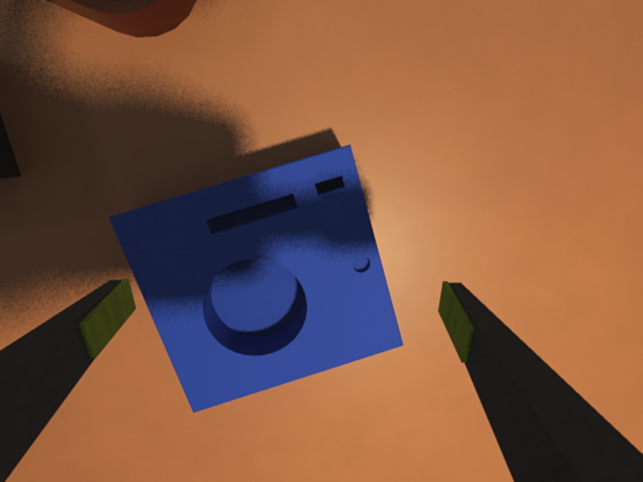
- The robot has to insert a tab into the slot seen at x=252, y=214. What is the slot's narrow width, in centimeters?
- 0.7 centimetres
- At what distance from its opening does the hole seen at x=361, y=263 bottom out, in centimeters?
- 0.3 centimetres
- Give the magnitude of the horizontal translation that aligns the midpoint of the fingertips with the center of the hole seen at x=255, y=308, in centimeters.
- 2.7 centimetres
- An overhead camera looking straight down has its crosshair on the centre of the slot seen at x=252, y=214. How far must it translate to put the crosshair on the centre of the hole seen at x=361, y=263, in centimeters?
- 5.6 centimetres
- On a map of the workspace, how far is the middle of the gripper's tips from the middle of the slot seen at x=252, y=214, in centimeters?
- 2.6 centimetres
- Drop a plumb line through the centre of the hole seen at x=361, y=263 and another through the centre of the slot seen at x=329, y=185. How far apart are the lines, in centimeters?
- 4.0 centimetres
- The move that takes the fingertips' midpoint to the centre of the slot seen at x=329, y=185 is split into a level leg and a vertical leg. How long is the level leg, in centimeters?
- 4.0 centimetres
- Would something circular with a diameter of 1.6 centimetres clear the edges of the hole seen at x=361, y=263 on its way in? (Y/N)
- N
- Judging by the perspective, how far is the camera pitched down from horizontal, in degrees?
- 77 degrees
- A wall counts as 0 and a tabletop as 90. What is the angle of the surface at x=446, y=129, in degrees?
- 90 degrees
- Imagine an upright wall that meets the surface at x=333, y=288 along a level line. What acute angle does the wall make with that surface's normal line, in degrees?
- 0 degrees
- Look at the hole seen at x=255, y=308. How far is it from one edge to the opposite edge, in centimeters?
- 4.9 centimetres
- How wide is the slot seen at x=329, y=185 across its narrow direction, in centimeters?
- 0.5 centimetres
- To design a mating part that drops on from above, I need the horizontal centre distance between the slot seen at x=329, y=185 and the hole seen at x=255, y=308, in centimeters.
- 6.7 centimetres
